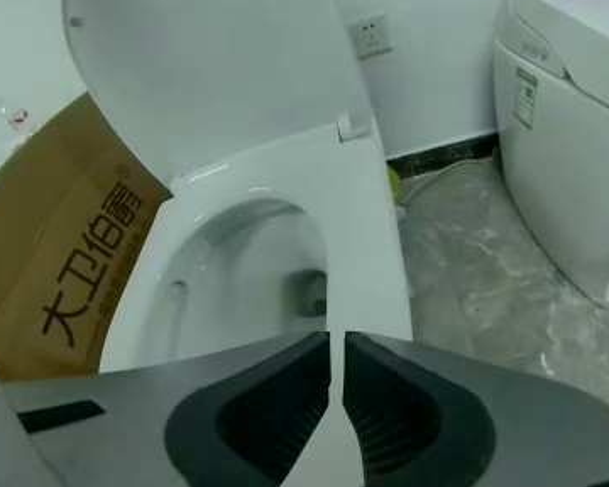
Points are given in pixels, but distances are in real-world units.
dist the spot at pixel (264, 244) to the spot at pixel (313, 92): 25.8 centimeters.
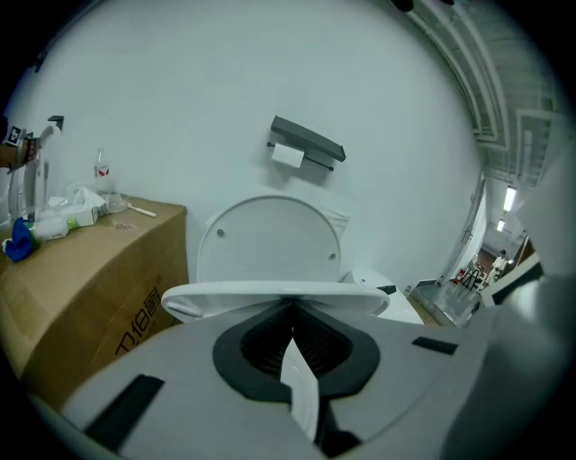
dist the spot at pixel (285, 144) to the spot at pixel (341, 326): 50.8 centimeters.
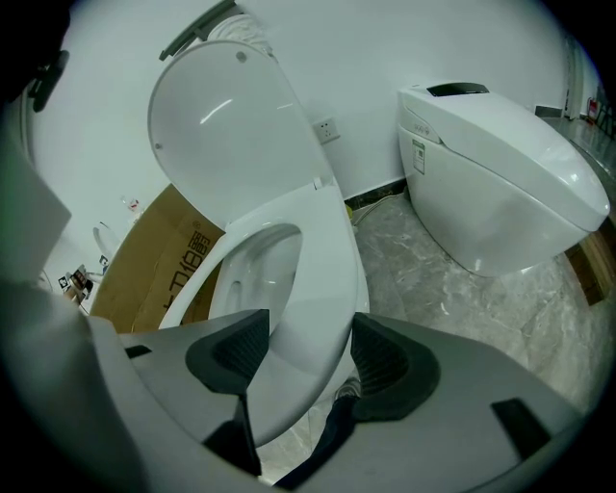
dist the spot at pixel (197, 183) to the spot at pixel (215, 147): 10.9 centimeters.
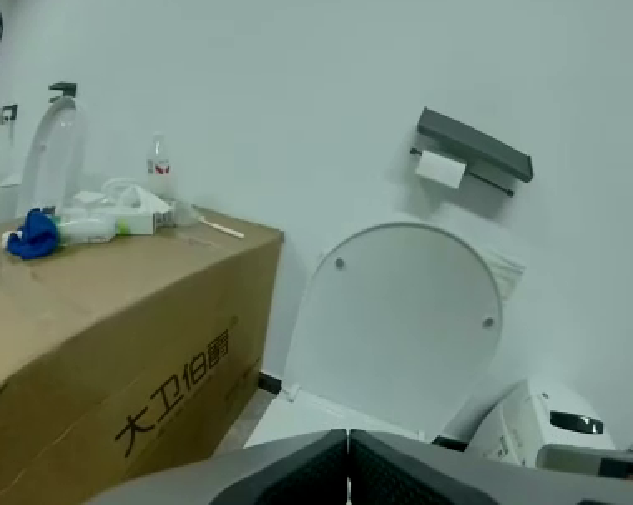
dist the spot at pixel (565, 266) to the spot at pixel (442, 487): 82.3 centimeters.
